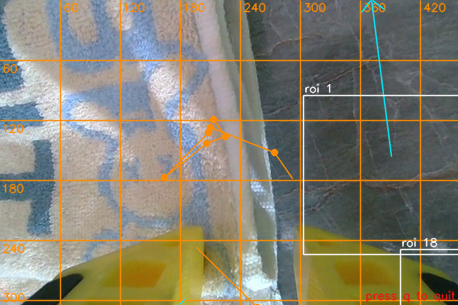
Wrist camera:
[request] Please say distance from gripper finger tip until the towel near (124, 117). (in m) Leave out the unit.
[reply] 0.055
